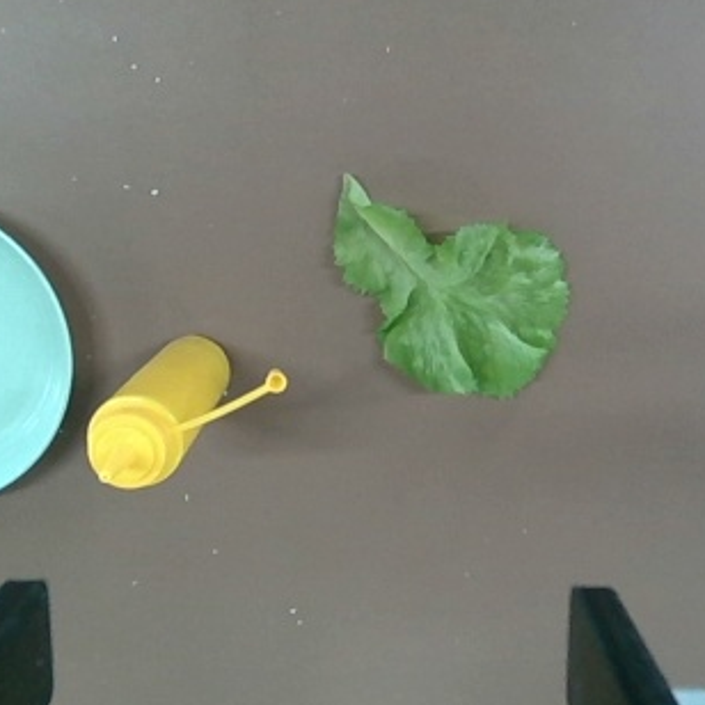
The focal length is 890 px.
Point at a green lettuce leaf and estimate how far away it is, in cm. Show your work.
Pixel: (474, 303)
Opposite edges: (338, 266), (557, 333)
Span in pixels = √((557 - 338)² + (333 - 266)²) = 229 px
True span ≈ 14.5 cm
Depth = focal length × true span / span in pixels = 890 × 14.5 / 229 = 56.4 cm
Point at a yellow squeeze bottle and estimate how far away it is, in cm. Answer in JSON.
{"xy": [145, 429], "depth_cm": 42.1}
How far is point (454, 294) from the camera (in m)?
0.553
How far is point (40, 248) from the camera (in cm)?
55.9
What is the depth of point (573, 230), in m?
0.557
